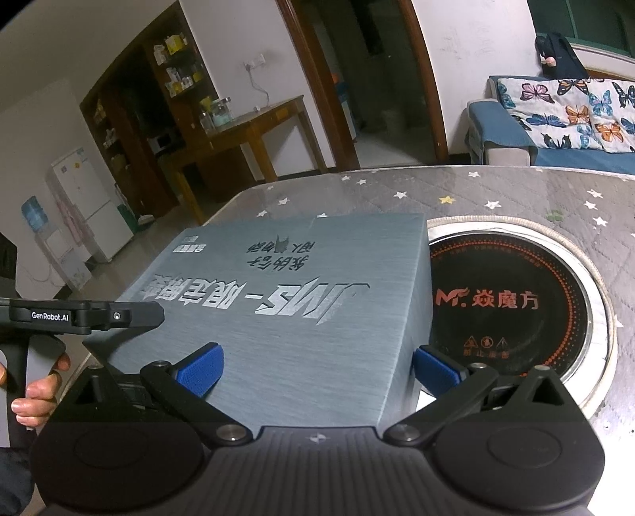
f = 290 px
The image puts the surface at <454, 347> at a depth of 239 millimeters.
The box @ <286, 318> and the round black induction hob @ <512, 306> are 229 millimeters apart.
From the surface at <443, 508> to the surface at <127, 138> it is 3984 millimeters.
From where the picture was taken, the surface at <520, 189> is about 380 millimeters away.
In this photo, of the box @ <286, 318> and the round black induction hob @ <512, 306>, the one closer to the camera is the box.
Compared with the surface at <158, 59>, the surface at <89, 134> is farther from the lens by 785 millimeters.
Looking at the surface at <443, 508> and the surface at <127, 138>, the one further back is the surface at <127, 138>.
